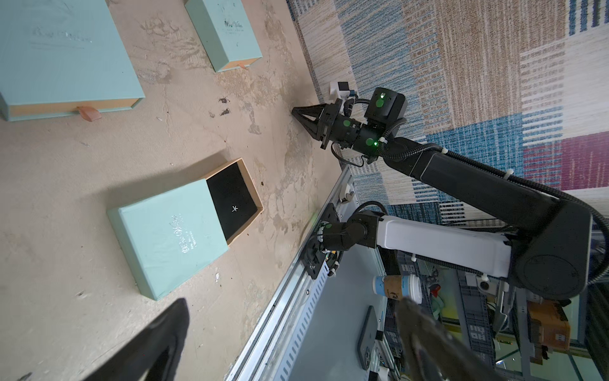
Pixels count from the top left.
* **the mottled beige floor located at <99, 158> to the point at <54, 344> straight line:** 6 inches
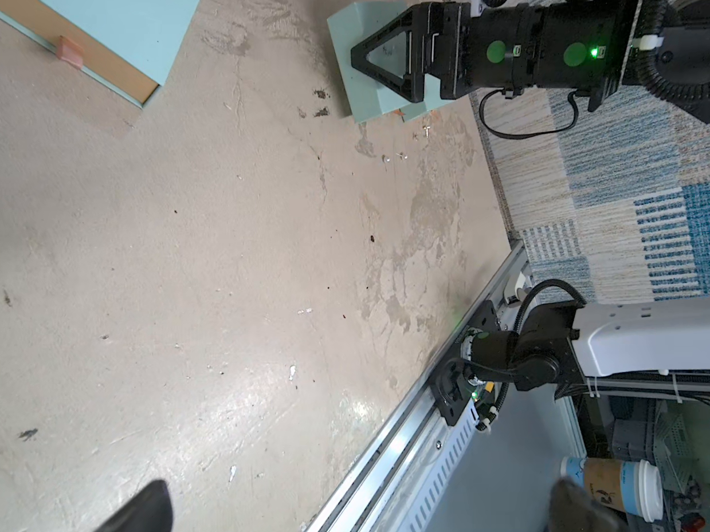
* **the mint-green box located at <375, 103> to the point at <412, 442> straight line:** 13 inches
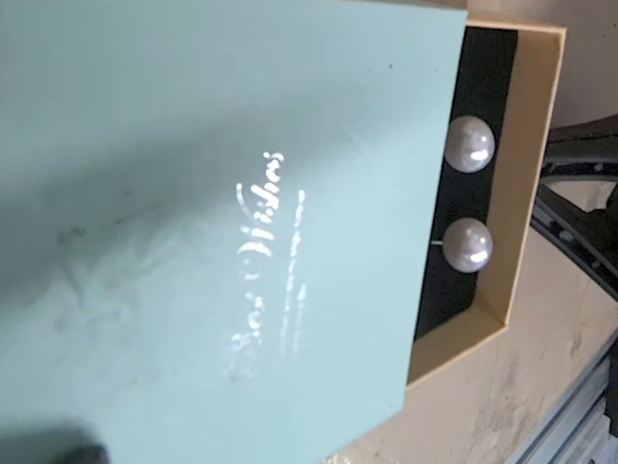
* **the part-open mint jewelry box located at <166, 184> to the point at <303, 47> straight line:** 1 inch
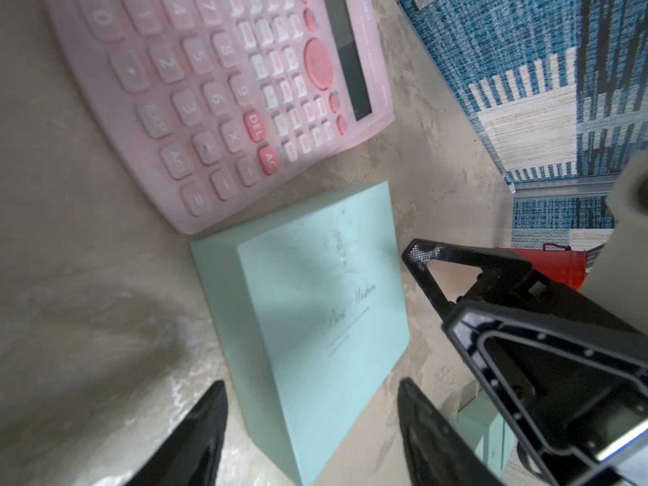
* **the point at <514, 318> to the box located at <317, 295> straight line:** 3 inches
